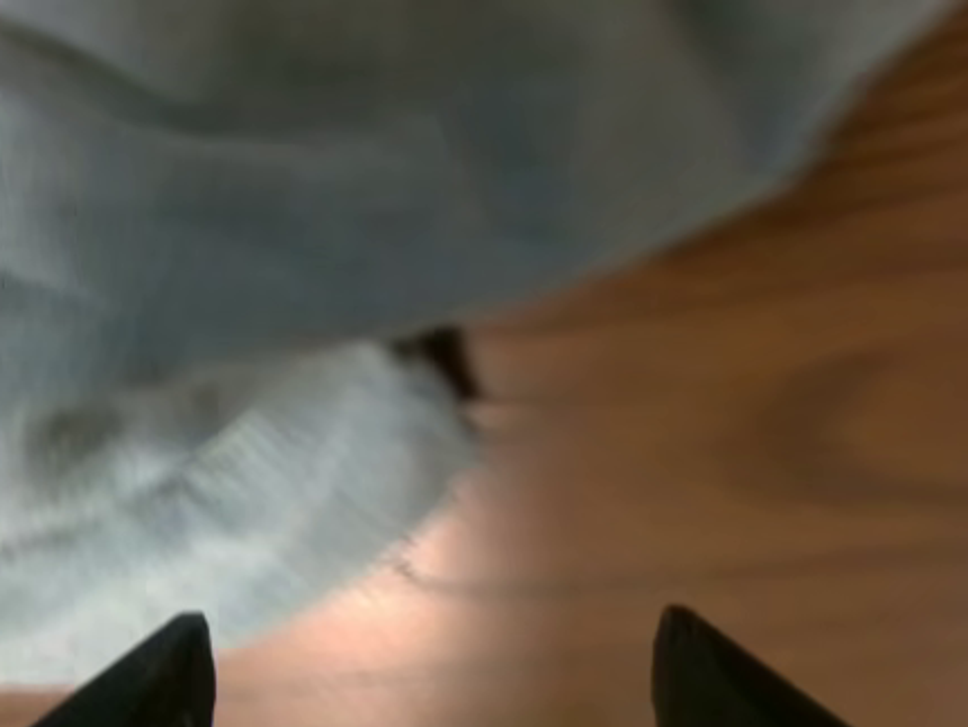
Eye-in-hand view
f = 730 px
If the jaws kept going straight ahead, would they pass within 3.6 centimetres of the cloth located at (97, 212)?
no

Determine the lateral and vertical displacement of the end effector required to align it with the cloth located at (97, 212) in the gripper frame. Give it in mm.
left 62 millimetres; up 47 millimetres

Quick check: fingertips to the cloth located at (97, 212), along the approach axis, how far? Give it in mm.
about 67 millimetres

